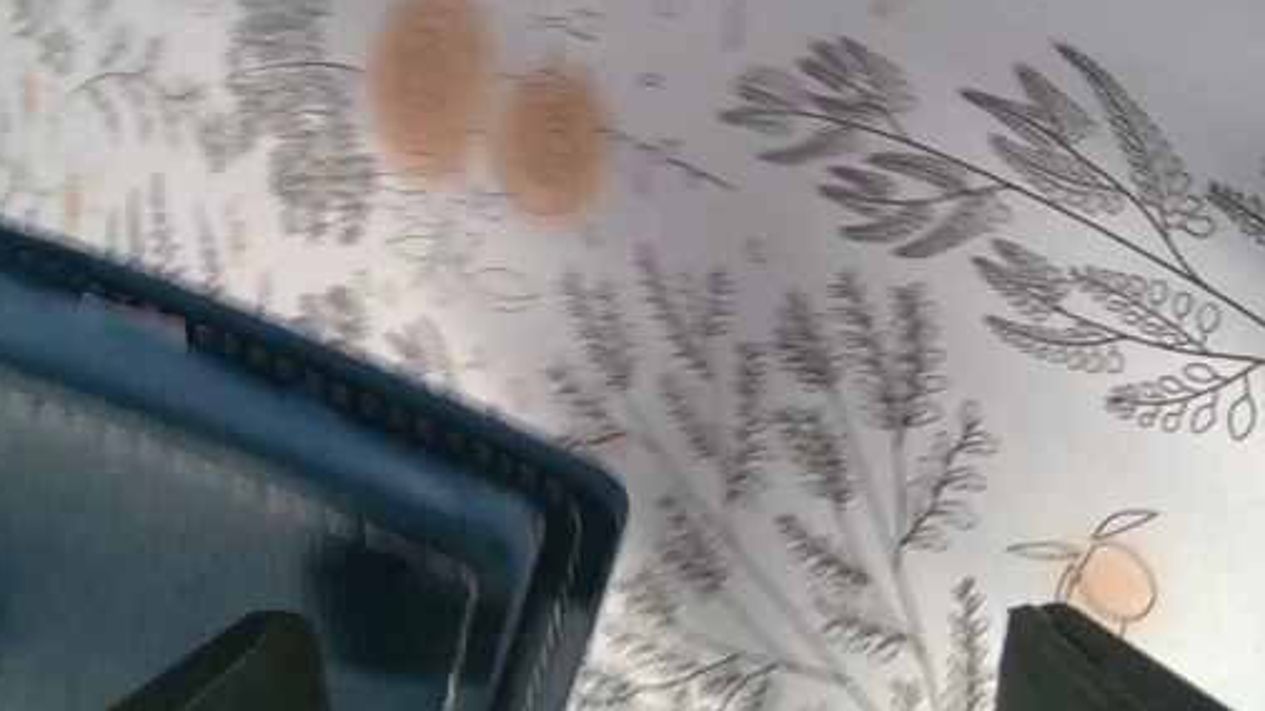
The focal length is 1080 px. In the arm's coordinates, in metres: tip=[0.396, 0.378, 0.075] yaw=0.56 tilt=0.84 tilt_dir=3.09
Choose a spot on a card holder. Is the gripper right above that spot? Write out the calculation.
Card holder: pixel (141, 466)
Where the gripper would land: (1002, 535)
Error right in the image ≈ -0.036 m
Error up in the image ≈ 0.018 m
Image right, in the arm's axes = (cos(yaw), sin(yaw)) = (cos(0.56), sin(0.56)) = (0.847, 0.531)
Image up, in the arm's axes = (-sin(yaw), cos(yaw)) = (-0.531, 0.847)
Move = error right * image right + error up * image up = -0.036 * (0.847, 0.531) + 0.018 * (-0.531, 0.847) = (-0.040, -0.004) m
New position = tip + move = (0.396, 0.378) + (-0.040, -0.004) = (0.356, 0.374) m
Distance to move = sqrt((-0.040)^2 + (-0.004)^2) = 0.040 m
Lined up (within 0.02 m)? 0.040 >= 0.02, so no
